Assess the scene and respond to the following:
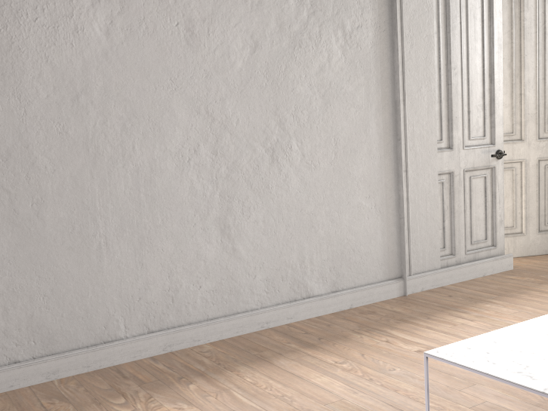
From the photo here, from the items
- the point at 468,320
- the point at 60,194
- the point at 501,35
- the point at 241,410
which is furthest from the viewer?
the point at 501,35

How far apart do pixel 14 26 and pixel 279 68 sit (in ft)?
5.36

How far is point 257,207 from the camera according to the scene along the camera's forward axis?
4.37 m

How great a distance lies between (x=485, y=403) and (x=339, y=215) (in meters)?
1.97

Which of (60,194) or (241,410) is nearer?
(241,410)

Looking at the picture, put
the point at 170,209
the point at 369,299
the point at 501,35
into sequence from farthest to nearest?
1. the point at 501,35
2. the point at 369,299
3. the point at 170,209

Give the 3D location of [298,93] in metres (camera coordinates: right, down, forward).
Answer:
(0.16, -0.74, 4.49)

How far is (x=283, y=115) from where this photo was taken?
4437mm

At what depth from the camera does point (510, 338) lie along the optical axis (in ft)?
8.85

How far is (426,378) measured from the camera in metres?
2.61

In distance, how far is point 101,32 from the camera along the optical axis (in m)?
3.78

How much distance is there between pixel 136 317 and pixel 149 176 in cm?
85

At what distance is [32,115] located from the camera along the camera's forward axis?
3.61 metres

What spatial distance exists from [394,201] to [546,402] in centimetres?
223

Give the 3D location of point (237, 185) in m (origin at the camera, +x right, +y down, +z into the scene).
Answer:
(-0.23, -0.13, 4.28)

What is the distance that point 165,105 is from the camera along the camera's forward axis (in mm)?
4000

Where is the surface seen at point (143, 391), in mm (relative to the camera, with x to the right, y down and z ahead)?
(-680, 969, 3448)

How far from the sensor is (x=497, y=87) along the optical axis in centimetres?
553

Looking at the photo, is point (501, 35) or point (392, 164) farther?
point (501, 35)

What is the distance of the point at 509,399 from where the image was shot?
3.05 metres

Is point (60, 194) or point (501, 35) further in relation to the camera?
point (501, 35)

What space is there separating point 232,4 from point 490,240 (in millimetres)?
2955

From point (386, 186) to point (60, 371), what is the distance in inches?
103
